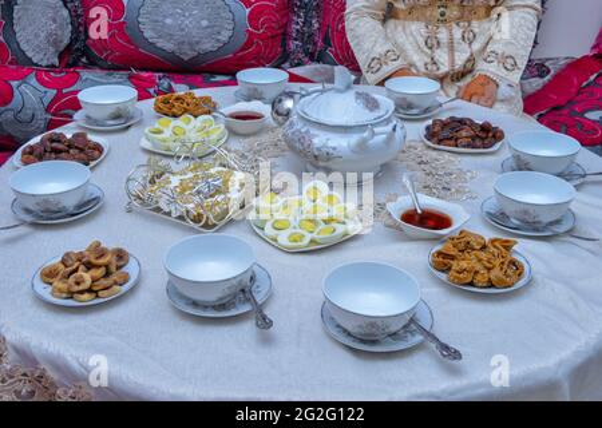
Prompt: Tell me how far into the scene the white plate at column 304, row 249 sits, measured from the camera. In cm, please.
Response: Close to 169.7 centimeters.

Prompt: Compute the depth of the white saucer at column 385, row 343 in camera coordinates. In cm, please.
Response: Estimated at 148.6 centimeters.

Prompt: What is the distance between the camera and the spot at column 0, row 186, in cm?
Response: The spot at column 0, row 186 sits about 192.0 centimeters away.

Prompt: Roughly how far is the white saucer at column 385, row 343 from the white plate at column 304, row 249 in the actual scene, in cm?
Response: Straight line: 27.3 centimeters.

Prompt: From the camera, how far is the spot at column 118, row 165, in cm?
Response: 202.8 centimeters or so.

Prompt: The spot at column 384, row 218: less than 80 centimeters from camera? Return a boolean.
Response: false

